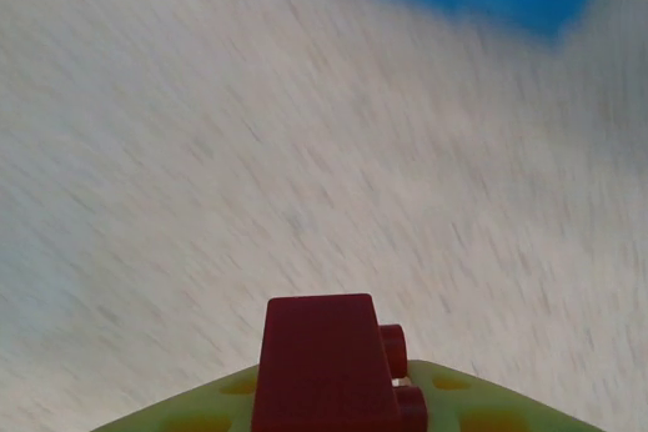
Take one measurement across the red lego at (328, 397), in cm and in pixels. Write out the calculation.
Actual span: about 2.5 cm
Edges: (255, 397), (422, 397)
Apparent span = 422 - 255 = 167 px
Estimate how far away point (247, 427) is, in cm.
6.8
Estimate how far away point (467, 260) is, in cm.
22.8
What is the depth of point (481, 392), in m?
0.076
